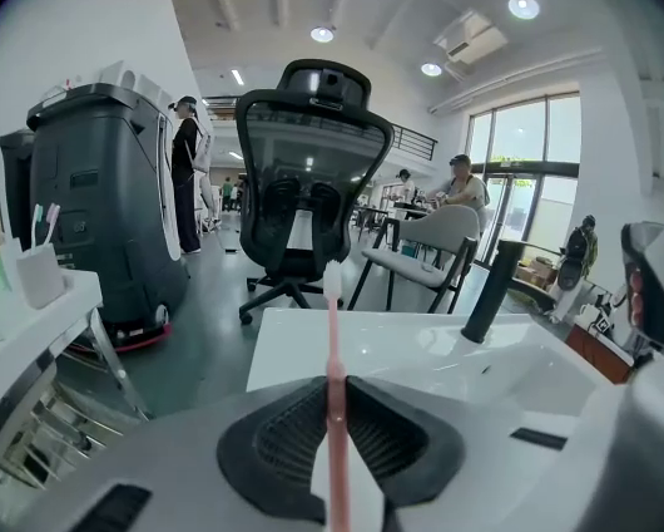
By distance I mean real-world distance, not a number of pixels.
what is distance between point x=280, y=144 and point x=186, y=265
About 40.4 inches.
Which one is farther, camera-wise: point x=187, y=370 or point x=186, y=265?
Point x=186, y=265.
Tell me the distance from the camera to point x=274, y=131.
About 20.7 inches.
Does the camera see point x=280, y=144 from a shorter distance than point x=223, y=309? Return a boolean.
True
